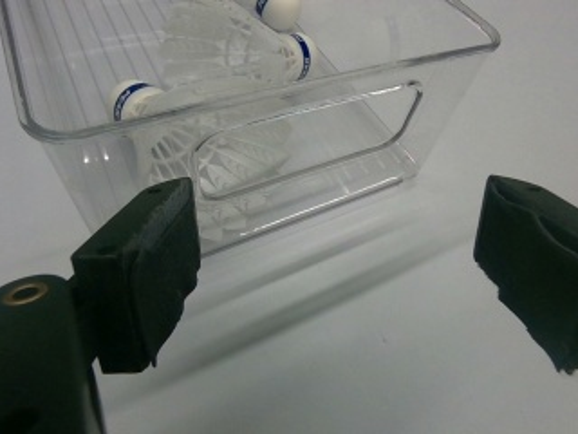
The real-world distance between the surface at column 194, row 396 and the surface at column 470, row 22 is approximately 17 cm.
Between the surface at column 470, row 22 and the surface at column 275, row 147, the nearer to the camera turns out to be the surface at column 470, row 22.
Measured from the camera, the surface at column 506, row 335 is 16 cm away.
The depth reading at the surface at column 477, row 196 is 20 cm.
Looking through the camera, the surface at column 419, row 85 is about 14 cm away.
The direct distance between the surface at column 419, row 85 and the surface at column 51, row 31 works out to 22 cm.
